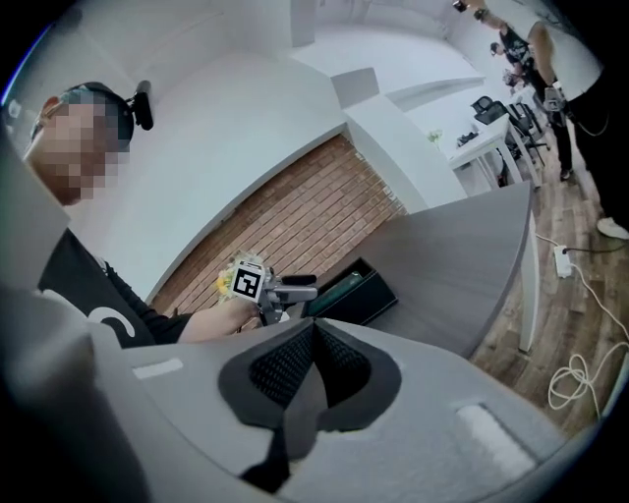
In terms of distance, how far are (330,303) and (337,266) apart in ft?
1.73

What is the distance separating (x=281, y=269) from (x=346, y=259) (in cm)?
38.6

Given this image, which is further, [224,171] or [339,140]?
[339,140]

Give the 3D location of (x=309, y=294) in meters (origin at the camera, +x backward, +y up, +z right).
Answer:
(-0.296, -0.093, -0.014)

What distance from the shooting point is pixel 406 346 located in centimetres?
6.3

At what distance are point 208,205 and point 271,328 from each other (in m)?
0.89

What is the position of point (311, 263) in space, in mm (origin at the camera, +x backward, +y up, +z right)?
(-885, -90, -28)

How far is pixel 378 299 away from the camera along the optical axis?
0.28 m

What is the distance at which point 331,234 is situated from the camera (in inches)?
34.99

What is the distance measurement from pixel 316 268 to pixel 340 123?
0.92 m

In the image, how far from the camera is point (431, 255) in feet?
1.00

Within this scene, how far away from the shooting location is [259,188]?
85.3cm

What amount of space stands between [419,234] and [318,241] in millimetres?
555

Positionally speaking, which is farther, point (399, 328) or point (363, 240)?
point (363, 240)

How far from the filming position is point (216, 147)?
69.9 centimetres

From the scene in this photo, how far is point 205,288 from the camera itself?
844 mm

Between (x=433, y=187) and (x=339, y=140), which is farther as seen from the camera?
(x=339, y=140)

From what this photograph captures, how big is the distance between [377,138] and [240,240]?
1023 mm

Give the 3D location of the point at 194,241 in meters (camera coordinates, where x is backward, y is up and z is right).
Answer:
(-0.729, 0.044, -0.713)

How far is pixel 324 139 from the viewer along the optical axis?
800 millimetres

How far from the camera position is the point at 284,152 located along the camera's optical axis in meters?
0.73
